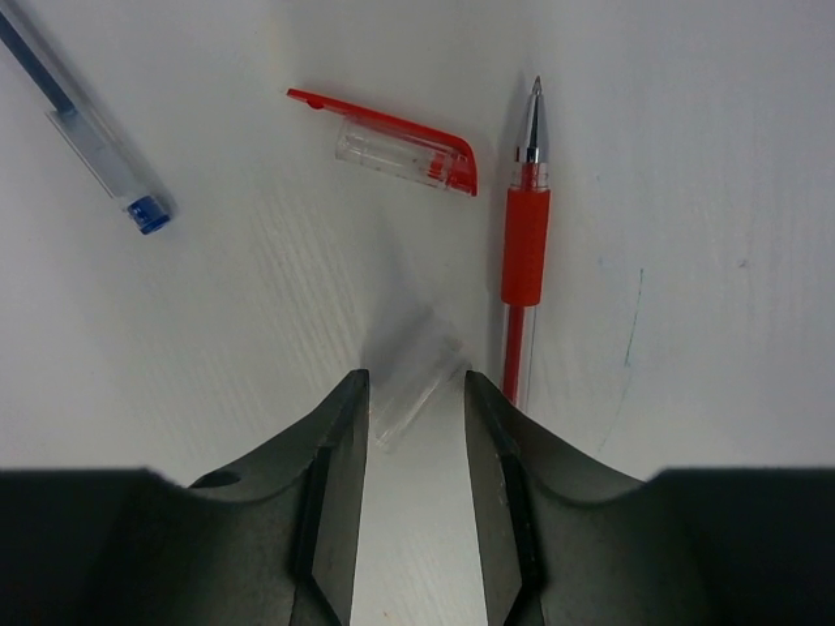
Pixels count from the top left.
Would the fingertips overshoot the level of the red pen located at (529, 194) were the gripper moved 0.012 meters forward along its axis? Return a boolean.
false
Direction check: does moving the blue pen located at (76, 120) to the red pen located at (529, 194) mean going left or right in the image?
right
If the robot picked up the blue cap located at (149, 214), which horizontal direction would it need to carry it to reach the red pen located at (529, 194)?
right
